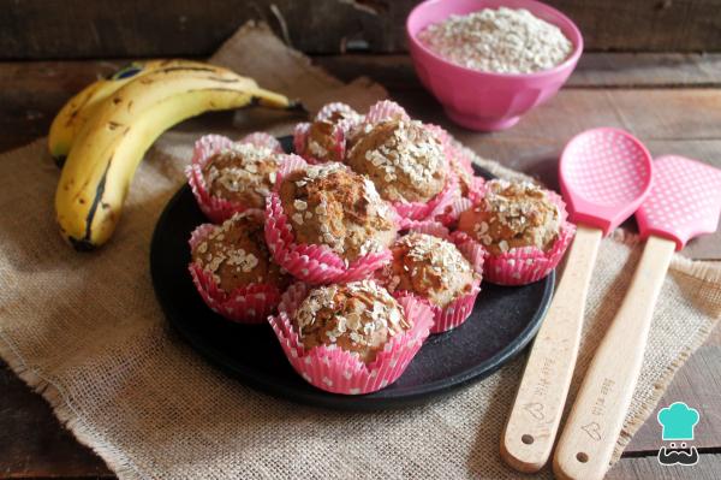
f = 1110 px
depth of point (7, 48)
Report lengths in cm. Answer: 83.5 cm
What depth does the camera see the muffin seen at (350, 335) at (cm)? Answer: 53.7 cm
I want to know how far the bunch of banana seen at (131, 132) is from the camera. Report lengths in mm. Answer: 677 mm
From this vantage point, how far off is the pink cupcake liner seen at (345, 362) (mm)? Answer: 532 mm
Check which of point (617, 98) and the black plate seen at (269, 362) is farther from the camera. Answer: Point (617, 98)
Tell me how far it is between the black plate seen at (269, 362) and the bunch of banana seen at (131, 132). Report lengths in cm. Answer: 19.4 cm
